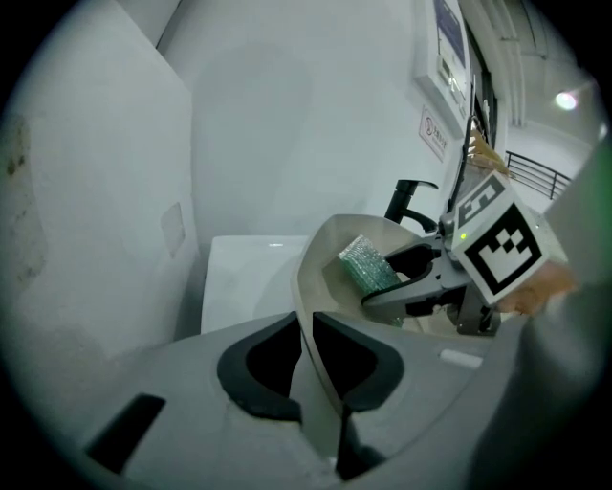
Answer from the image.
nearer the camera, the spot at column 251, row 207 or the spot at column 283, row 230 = spot at column 251, row 207
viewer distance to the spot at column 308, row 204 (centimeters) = 29.6
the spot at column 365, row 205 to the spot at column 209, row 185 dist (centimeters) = 35.3
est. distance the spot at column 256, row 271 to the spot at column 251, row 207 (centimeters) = 12.5
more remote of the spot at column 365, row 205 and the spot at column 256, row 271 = spot at column 365, row 205
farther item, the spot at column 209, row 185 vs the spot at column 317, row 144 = spot at column 317, row 144
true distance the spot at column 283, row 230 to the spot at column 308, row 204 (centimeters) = 7.6
